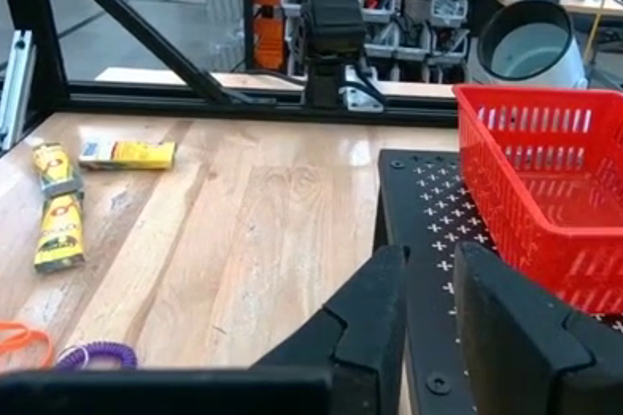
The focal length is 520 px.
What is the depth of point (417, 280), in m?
0.24
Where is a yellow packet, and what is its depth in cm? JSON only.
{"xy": [62, 247], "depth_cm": 42.0}
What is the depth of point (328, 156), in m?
0.64
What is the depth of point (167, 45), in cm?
65.7
